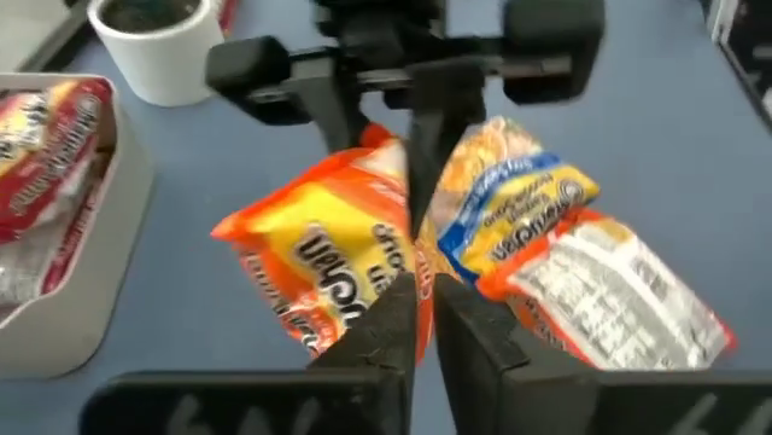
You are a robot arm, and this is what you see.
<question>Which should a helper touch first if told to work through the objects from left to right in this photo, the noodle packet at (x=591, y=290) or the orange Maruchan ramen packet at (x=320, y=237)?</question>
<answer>the orange Maruchan ramen packet</answer>
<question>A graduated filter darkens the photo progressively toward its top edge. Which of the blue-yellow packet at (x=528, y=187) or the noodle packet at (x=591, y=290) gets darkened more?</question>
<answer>the blue-yellow packet</answer>
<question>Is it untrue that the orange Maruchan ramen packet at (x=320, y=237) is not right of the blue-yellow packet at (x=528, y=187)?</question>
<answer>no</answer>
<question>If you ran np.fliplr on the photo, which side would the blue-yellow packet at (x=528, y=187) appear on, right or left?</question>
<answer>left</answer>
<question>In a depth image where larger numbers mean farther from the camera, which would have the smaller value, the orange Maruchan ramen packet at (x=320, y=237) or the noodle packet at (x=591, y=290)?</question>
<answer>the orange Maruchan ramen packet</answer>
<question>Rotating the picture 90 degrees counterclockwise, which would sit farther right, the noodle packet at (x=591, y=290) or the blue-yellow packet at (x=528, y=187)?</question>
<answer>the noodle packet</answer>
